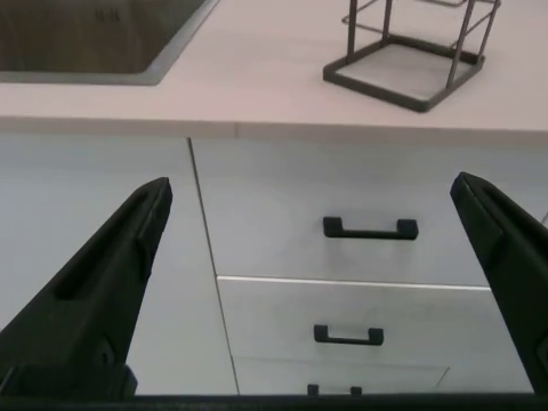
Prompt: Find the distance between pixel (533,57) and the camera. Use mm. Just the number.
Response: 370

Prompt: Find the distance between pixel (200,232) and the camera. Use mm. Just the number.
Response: 377

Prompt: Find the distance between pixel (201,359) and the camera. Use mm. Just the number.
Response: 565

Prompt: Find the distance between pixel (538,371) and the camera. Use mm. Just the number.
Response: 83

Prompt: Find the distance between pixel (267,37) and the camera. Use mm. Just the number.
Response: 411

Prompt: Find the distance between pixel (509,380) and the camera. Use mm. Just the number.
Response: 585

